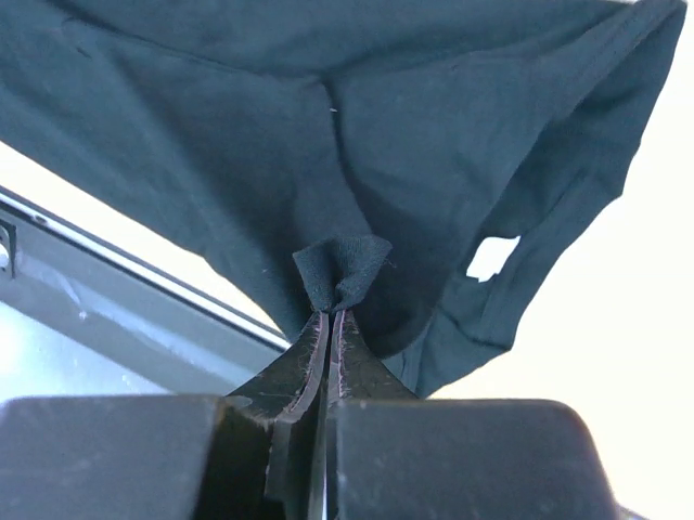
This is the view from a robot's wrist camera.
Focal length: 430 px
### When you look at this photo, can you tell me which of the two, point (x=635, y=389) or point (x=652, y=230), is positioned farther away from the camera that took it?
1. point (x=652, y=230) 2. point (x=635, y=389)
2

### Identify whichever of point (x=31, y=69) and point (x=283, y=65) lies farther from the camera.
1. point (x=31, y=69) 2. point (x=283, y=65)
1

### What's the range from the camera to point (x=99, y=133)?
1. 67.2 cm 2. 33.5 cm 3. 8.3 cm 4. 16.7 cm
2

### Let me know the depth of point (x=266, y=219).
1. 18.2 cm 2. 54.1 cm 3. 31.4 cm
3

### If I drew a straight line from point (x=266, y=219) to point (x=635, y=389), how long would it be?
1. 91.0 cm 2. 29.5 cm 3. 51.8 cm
2

